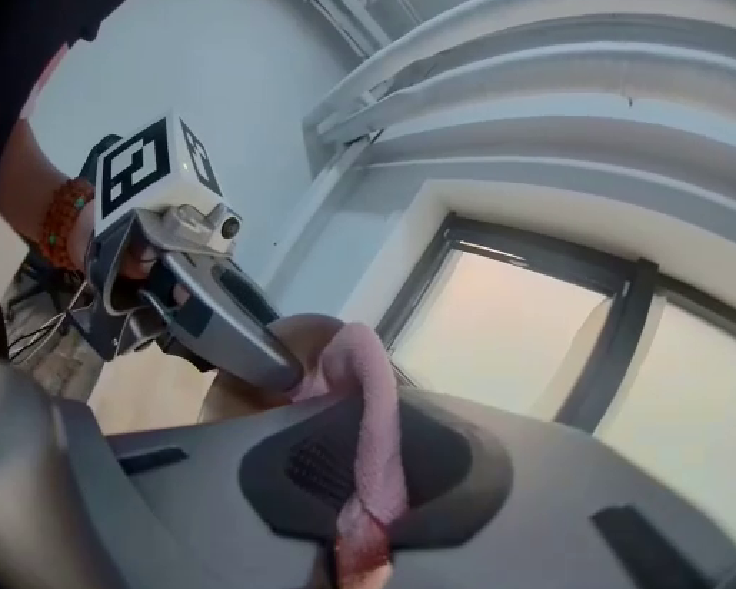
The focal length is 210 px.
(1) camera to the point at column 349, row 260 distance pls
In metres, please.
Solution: 1.066 m
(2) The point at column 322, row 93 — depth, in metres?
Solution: 1.300 m
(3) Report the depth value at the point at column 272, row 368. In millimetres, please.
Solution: 113 mm
